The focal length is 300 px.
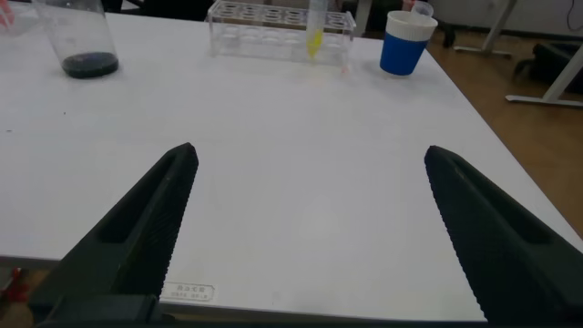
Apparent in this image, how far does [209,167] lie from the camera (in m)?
0.315

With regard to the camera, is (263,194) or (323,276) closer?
(323,276)

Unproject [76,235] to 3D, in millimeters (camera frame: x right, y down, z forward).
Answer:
(-176, 57, 243)

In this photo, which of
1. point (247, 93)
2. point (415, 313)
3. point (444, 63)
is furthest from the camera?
point (444, 63)

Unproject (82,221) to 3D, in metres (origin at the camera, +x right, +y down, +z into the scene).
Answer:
(-0.178, 0.047, 0.253)

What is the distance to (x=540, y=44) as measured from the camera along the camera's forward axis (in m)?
2.246

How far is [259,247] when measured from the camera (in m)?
0.250

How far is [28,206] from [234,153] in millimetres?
192

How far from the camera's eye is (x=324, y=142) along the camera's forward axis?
1.189 feet

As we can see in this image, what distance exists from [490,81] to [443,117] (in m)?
2.333

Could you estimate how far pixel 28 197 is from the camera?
0.267 meters

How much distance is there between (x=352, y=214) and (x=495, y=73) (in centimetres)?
276.5

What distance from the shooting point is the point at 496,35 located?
259.6cm

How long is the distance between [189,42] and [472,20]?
11.796ft

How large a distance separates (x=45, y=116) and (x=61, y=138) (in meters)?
0.056

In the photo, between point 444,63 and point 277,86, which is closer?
point 277,86

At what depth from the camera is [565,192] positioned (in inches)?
55.30

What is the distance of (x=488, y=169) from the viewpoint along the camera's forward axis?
35.1 centimetres

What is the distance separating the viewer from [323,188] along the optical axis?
1.006ft

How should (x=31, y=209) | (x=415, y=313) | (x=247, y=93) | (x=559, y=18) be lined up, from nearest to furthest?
(x=415, y=313)
(x=31, y=209)
(x=247, y=93)
(x=559, y=18)

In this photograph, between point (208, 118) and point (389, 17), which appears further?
point (389, 17)

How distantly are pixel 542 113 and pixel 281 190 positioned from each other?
2.412 metres

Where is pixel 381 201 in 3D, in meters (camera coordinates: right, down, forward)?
(0.093, 0.035, 0.299)
